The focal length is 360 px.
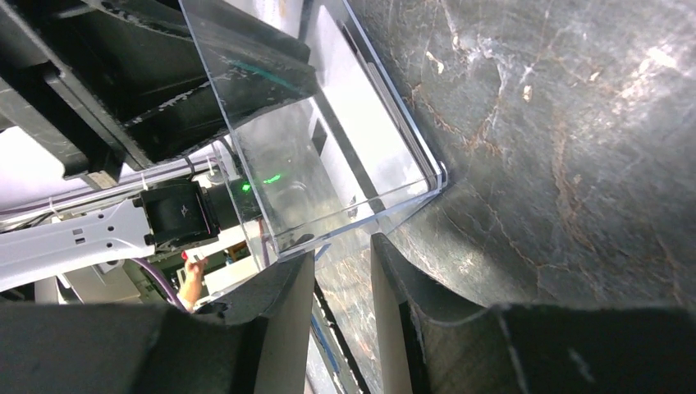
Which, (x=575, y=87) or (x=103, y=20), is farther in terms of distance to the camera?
(x=103, y=20)

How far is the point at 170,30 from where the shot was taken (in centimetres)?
12.1

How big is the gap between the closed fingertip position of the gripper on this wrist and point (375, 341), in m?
0.136

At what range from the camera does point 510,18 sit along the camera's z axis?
8.2 centimetres

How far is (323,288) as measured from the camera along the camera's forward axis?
0.346 meters

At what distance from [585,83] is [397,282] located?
60 millimetres

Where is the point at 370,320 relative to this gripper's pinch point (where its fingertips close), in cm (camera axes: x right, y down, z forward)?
(1.8, 6.9, 9.9)

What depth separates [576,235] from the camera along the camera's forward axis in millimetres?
85

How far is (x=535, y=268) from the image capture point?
0.327ft

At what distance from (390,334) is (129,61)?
131 millimetres

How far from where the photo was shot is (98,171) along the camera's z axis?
0.440 feet

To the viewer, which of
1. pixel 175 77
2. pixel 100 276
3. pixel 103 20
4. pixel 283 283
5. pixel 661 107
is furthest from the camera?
pixel 100 276

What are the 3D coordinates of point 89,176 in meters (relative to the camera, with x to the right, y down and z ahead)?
(-0.098, -0.009, 0.133)

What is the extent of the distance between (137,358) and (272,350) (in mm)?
33

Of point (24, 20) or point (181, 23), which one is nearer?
point (24, 20)

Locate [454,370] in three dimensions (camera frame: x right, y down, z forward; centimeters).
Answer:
(1.4, 2.3, 4.6)

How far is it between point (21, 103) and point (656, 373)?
0.160 metres

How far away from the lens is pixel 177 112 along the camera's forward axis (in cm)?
15.0

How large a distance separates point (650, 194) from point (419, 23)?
0.077 m

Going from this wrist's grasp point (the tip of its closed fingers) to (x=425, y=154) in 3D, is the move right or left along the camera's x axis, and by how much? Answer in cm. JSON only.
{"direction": "right", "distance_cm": 2.9}

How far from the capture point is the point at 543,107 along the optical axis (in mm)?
82

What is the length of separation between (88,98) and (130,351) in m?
0.125

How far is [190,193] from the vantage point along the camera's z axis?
0.450 m

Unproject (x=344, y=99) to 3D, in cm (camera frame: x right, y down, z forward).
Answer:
(-0.1, -4.4, 15.6)

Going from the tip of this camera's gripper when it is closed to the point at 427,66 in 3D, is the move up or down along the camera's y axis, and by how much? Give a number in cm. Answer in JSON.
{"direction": "up", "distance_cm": 5.9}

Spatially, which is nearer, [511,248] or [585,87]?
[585,87]

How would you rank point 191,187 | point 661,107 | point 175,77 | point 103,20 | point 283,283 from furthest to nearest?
1. point 191,187
2. point 175,77
3. point 103,20
4. point 283,283
5. point 661,107
